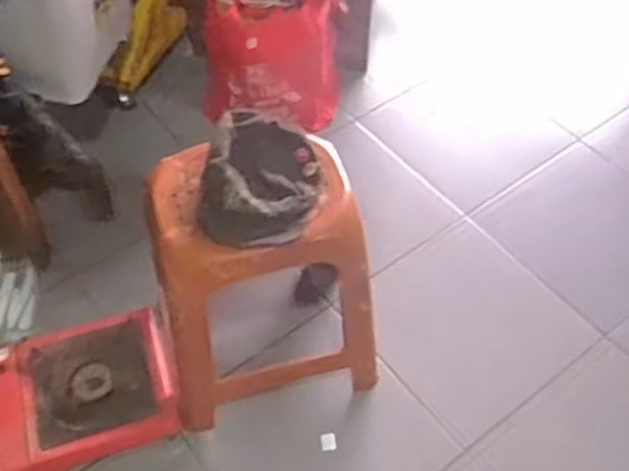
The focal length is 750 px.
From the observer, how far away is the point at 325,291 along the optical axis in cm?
162.3

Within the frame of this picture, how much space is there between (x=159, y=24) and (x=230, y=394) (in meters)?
1.038

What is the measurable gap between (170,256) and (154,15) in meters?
0.966

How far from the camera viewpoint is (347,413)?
56.49 inches

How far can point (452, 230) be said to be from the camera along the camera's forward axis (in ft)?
6.086

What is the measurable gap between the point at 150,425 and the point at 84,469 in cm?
13.6

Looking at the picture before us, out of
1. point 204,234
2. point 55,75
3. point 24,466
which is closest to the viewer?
point 204,234

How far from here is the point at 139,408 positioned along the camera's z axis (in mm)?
1423

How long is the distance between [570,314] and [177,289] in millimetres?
903

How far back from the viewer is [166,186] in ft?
3.902

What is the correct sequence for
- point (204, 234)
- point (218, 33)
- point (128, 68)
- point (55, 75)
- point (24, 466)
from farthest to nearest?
1. point (128, 68)
2. point (218, 33)
3. point (55, 75)
4. point (24, 466)
5. point (204, 234)

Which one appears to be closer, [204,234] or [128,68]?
[204,234]

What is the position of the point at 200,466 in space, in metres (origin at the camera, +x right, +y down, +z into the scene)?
(-0.207, 0.419, 1.369)

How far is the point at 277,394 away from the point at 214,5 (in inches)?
36.47

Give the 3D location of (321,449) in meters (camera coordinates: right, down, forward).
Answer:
(0.012, 0.396, 1.402)

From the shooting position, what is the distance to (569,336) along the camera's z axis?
166.0cm

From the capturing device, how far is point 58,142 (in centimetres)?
163.5

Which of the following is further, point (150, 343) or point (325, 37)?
point (325, 37)

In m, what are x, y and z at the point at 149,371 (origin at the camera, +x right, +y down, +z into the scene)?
(-0.317, 0.262, 1.443)

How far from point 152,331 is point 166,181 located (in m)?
0.394

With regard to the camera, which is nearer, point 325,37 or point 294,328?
point 294,328

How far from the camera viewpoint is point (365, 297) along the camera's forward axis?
49.50 inches

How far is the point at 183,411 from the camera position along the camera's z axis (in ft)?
4.603
